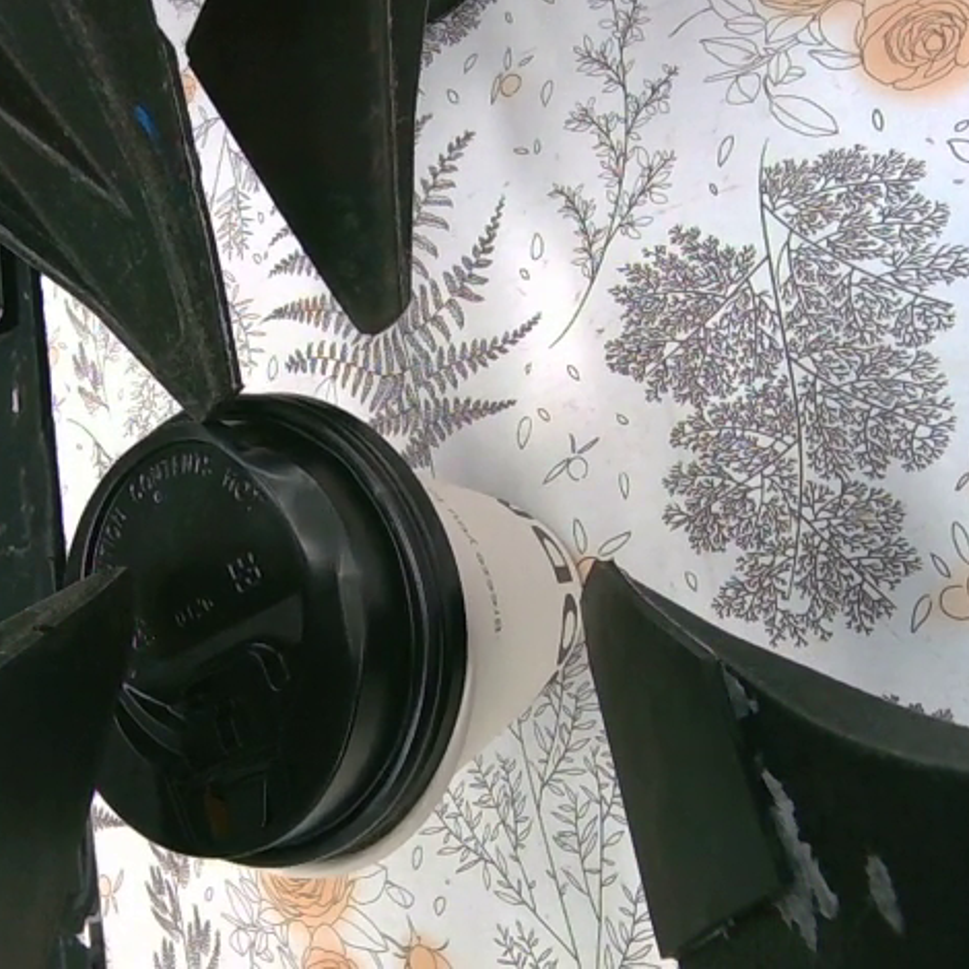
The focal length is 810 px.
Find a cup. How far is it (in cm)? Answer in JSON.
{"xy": [349, 619], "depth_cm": 12.7}
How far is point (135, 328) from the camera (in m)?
0.139
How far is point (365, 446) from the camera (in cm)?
14.7
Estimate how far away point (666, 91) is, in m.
0.241
